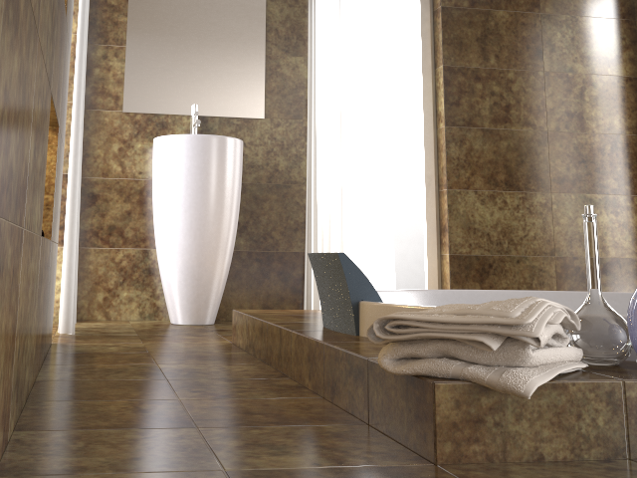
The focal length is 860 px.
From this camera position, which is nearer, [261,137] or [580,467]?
[580,467]

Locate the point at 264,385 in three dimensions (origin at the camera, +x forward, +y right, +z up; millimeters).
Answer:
(2275, -140, -360)

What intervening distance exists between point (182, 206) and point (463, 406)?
9.30 feet

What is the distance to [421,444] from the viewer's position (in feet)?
4.98

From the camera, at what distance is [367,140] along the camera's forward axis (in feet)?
15.8

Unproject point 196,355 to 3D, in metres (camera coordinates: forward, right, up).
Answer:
(2.95, -0.40, -0.37)

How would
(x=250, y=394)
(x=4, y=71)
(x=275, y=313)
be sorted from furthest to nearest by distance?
(x=275, y=313), (x=250, y=394), (x=4, y=71)

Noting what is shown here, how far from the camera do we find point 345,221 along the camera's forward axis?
15.5 ft

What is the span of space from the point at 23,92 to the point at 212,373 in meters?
1.32

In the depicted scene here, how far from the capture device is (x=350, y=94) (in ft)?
15.7

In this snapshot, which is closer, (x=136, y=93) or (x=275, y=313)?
(x=275, y=313)

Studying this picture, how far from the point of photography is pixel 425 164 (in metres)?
5.01

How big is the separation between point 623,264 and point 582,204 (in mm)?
405

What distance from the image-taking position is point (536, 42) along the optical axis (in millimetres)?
5106

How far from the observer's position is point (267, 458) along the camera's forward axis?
146 cm

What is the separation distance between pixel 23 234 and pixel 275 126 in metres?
3.23

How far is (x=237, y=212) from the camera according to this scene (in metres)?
4.31

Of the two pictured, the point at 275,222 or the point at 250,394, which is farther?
the point at 275,222

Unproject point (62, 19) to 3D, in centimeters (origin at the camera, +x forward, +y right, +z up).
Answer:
(241, -75, 63)

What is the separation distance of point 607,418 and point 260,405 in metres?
0.74

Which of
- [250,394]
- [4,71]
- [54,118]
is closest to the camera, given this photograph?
[4,71]

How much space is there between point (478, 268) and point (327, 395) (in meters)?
3.03

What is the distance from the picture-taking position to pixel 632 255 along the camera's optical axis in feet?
17.1
